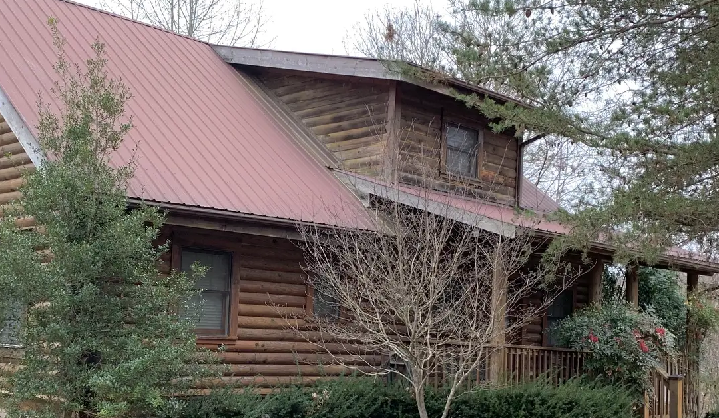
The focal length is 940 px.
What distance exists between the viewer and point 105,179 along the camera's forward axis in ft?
34.4

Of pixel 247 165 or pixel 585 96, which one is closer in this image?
pixel 585 96

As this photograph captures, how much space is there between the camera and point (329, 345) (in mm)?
14747

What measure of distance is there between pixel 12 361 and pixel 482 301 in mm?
6608

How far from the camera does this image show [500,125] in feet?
33.9

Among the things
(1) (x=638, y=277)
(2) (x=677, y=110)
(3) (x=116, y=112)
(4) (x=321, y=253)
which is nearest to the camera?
(2) (x=677, y=110)

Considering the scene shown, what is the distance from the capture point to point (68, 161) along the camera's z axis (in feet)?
34.2

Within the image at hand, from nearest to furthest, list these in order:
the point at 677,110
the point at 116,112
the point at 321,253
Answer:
the point at 677,110, the point at 116,112, the point at 321,253

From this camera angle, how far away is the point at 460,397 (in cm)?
1338

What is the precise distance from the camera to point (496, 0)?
32.1ft

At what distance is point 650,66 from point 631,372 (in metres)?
6.81

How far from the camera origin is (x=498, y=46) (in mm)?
10052

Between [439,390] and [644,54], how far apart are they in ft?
19.4

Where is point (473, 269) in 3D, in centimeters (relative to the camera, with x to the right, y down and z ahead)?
(177, 94, 1517)

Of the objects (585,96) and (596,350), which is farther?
(596,350)

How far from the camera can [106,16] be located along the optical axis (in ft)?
56.1

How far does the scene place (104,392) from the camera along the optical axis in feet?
32.7

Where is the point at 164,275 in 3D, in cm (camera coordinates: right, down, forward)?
(-256, 87, 1224)

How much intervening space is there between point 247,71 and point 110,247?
868cm

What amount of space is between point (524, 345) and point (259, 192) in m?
4.73

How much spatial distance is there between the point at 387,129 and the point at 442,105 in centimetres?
160

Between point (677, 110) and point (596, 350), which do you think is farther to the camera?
point (596, 350)

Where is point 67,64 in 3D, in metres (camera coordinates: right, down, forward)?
(-4.45, -2.21, 14.00)
